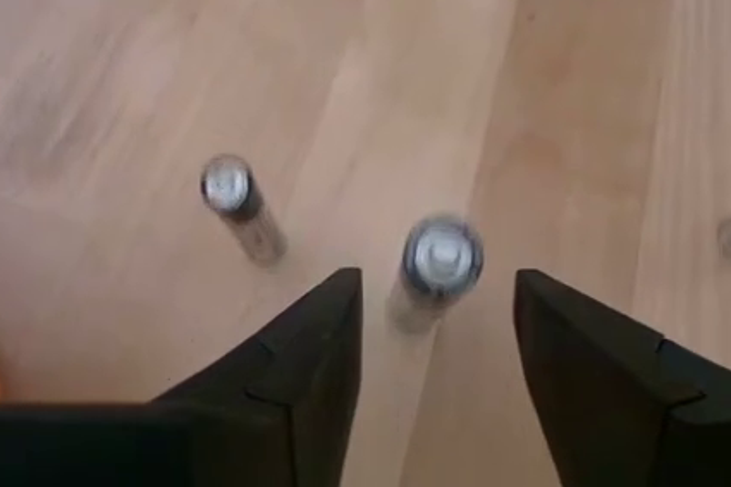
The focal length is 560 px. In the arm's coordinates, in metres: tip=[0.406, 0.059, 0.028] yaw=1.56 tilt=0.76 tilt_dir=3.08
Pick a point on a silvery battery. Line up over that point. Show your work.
Silvery battery: at (227, 184)
Spot straight below the gripper: (446, 297)
Offset right in the image ≈ -0.042 m
Offset up in the image ≈ 0.019 m
Image right, in the arm's axes = (cos(yaw), sin(yaw)) = (cos(1.56), sin(1.56)) = (0.011, 1.000)
Image up, in the arm's axes = (-sin(yaw), cos(yaw)) = (-1.000, 0.011)
Move = offset right × image right + offset up × image up = -0.042 × (0.011, 1.000) + 0.019 × (-1.000, 0.011) = (-0.019, -0.042) m
New position = tip + move = (0.406, 0.059) + (-0.019, -0.042) = (0.387, 0.017) m
Distance to move = √((-0.019)² + (-0.042)²) = 0.046 m
Lined up already (within 0.02 m)? 0.046 ≥ 0.02, so no
